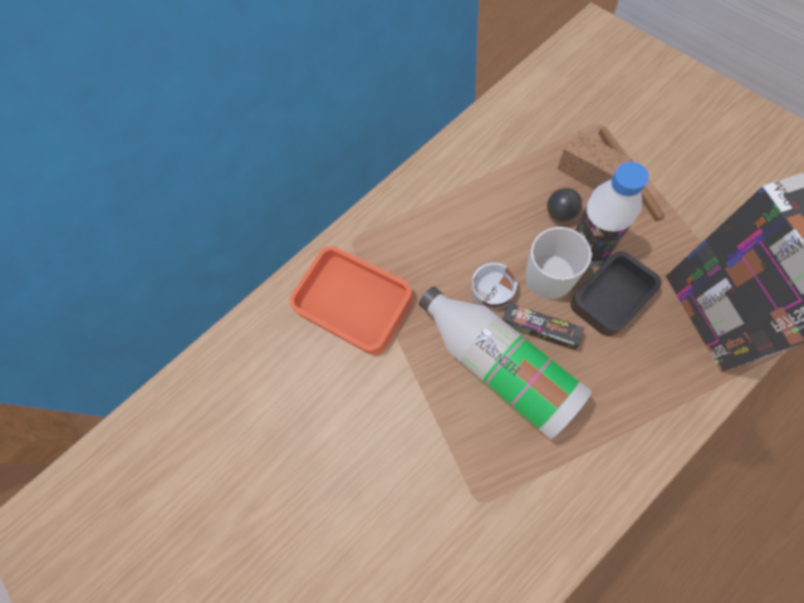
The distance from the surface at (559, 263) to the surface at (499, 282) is 7.8 centimetres.
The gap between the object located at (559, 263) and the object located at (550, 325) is 2.7 centimetres.
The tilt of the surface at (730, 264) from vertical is 0 degrees.
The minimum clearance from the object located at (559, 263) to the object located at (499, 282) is 1.5 centimetres.
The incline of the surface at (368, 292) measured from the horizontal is 0 degrees.
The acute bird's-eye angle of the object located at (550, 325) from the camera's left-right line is 22 degrees.
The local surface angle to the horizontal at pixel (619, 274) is 1 degree.
